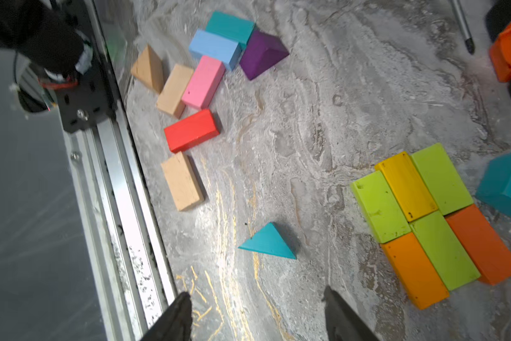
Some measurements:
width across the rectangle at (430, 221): 0.031 meters
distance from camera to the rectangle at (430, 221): 0.198 meters
